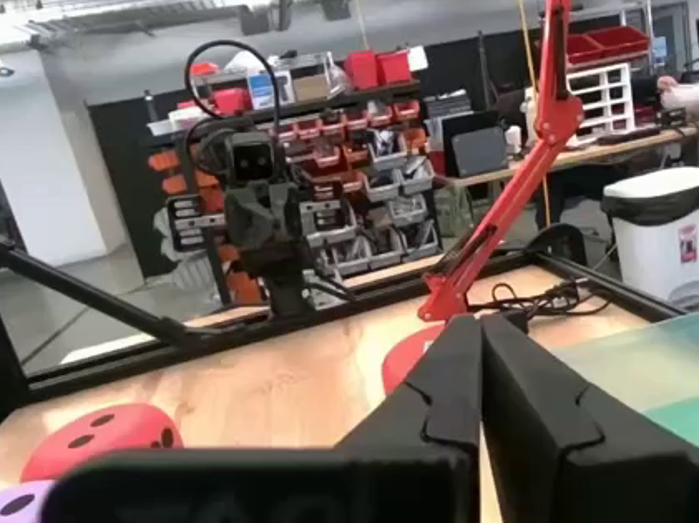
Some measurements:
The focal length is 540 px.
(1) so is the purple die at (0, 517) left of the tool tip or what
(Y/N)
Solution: Y
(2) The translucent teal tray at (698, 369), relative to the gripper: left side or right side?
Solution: right
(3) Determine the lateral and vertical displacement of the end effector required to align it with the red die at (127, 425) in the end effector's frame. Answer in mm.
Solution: 239 millimeters to the left, then 217 millimeters down
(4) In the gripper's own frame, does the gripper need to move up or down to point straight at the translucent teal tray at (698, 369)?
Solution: down
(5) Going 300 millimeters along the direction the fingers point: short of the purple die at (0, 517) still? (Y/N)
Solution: N
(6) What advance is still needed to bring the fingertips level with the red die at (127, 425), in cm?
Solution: 23.5 centimeters
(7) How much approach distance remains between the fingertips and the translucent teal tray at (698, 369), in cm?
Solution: 26.5 centimeters
